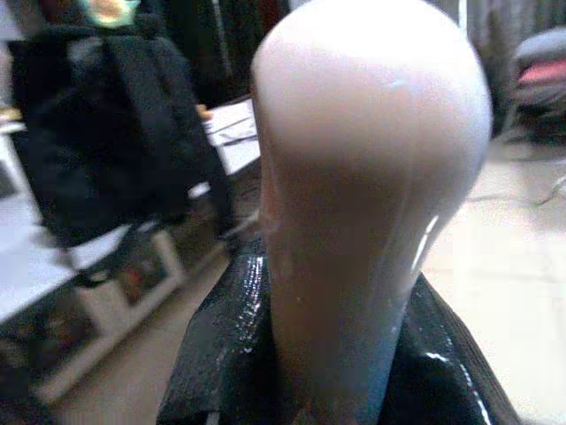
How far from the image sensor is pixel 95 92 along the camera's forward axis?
0.46 m

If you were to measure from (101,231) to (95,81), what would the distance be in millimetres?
217

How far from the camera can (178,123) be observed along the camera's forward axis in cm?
48.9

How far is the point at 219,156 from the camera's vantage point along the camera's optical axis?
21.20 inches

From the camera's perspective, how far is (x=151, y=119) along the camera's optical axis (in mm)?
459

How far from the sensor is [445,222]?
0.192 feet

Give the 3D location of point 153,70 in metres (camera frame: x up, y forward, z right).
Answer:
(0.186, 0.462, -0.172)

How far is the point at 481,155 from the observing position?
0.06 m

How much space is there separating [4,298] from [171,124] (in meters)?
0.30

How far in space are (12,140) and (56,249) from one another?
166 mm

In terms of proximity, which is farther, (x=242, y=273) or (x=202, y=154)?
(x=202, y=154)

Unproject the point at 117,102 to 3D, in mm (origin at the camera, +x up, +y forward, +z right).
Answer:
(143, 459, -219)

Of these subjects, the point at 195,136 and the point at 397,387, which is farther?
the point at 195,136

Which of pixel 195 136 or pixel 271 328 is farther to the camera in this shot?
pixel 195 136

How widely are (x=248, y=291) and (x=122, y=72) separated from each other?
45.8 cm

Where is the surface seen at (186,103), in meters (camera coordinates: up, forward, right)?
(0.152, 0.495, -0.139)

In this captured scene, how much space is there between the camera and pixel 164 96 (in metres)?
0.47

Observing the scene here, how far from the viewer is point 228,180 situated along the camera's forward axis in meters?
0.55

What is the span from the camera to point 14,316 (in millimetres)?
414

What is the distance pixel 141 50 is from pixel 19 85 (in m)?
0.18
